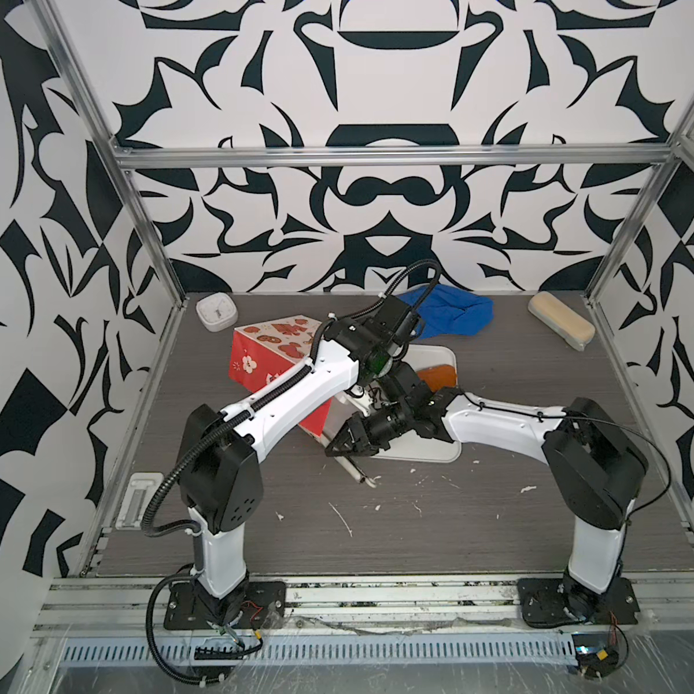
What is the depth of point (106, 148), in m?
0.922
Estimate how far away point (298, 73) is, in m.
0.838
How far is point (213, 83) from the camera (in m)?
0.850
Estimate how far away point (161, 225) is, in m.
1.108
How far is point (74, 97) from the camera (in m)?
0.842
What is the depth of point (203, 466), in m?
0.499
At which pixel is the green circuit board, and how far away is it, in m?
(596, 655), 0.712 m
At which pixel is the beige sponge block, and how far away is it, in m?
(578, 332), 1.114 m
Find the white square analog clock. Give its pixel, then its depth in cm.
(218, 312), 114.3 cm
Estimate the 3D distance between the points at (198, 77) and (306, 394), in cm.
69.7
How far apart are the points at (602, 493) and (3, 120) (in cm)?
101.1
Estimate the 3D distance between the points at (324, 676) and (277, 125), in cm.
101.2
